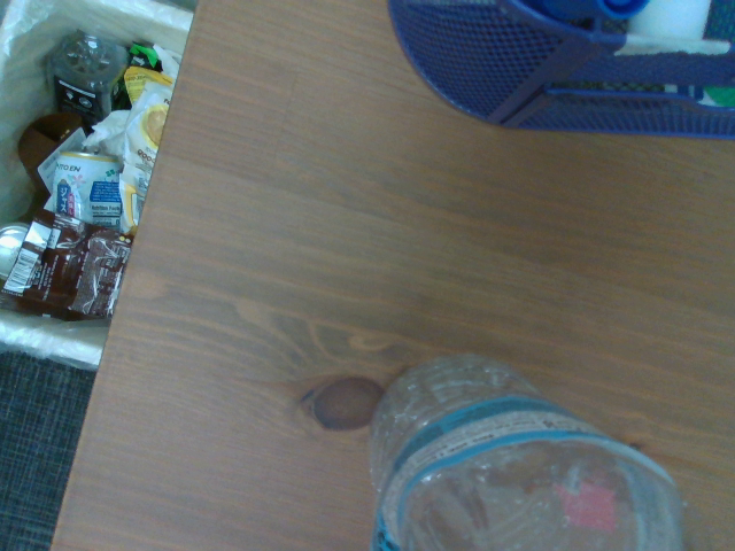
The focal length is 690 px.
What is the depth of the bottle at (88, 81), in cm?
63.8
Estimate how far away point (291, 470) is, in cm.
26.8
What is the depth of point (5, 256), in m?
0.631
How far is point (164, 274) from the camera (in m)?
0.262
